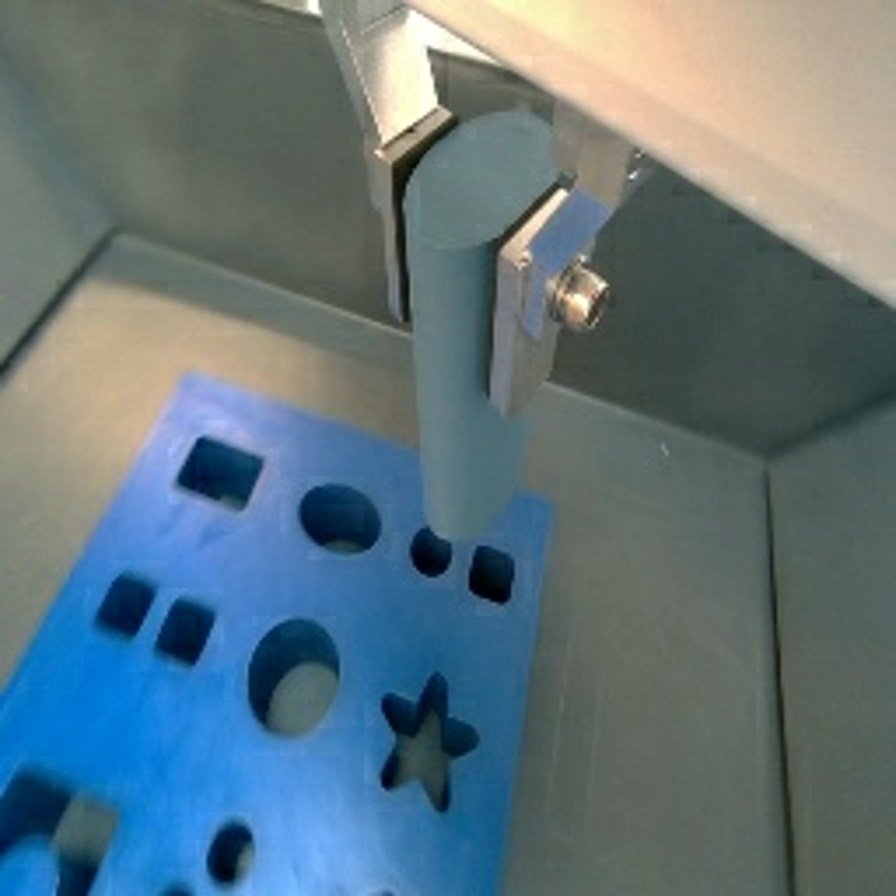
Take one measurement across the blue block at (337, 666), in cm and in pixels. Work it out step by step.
Actual span ≈ 22.9 cm
Edges: (43, 627), (522, 692)
Span in pixels = √((522 − 43)² + (692 − 627)²) = 483 px
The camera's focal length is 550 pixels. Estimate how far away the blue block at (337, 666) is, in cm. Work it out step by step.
Distance from the camera = focal length × actual span ÷ span in pixels = 550 × 22.9 ÷ 483 = 26.1 cm
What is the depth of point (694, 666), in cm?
32.4
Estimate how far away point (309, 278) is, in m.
0.426
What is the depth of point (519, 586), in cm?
28.4
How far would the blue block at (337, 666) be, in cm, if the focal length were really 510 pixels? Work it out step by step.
Distance from the camera = focal length × actual span ÷ span in pixels = 510 × 22.9 ÷ 483 = 24.2 cm
